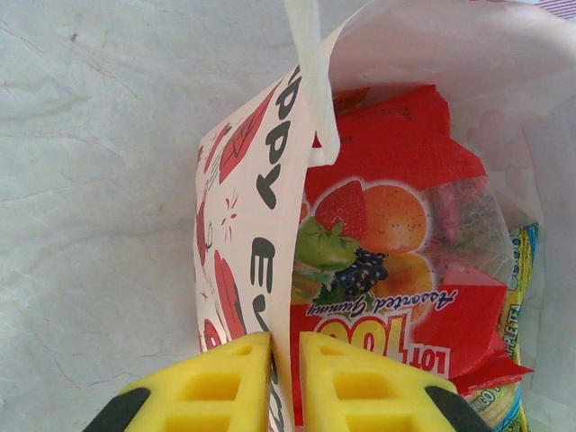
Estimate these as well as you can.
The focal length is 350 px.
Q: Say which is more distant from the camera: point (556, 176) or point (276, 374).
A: point (556, 176)
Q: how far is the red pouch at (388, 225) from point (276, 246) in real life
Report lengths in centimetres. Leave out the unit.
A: 9.4
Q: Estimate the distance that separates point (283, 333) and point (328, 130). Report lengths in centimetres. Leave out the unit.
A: 4.7
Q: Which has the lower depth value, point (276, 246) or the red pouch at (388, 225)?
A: point (276, 246)
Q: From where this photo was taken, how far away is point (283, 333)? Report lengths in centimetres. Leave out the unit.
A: 8.2
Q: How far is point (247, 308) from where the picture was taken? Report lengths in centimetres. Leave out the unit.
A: 10.3
